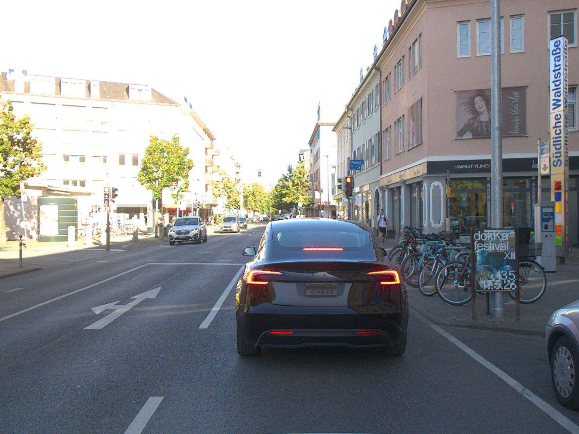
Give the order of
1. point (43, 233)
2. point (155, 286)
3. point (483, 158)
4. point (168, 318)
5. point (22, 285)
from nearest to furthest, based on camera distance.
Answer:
point (168, 318), point (155, 286), point (22, 285), point (483, 158), point (43, 233)

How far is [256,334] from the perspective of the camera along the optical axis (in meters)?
5.75

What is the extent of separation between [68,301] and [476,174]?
2023 cm

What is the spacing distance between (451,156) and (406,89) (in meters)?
6.49

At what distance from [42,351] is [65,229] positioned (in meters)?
32.0

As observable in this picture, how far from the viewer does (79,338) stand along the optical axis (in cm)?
754

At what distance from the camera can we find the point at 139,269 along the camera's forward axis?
17560 millimetres

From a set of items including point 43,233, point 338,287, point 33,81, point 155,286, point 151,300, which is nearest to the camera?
point 338,287

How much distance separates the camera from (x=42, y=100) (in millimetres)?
77531

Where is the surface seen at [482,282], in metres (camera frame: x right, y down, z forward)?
(2.78, 0.90, 8.49)

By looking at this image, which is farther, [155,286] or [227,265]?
[227,265]

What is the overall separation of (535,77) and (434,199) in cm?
664

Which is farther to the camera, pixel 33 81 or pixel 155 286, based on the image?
pixel 33 81

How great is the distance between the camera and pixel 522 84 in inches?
1019

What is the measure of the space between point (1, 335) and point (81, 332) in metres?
1.03

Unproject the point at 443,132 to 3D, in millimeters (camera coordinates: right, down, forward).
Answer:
(7083, -3679, 27076)

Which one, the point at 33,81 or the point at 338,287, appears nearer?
the point at 338,287

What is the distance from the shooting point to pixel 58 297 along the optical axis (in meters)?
11.8

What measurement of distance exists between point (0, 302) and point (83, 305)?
2024 mm

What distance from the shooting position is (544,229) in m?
14.5

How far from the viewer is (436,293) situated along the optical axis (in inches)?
432

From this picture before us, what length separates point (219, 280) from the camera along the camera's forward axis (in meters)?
14.0

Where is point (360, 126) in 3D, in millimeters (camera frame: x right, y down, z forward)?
(5927, -7286, 49745)
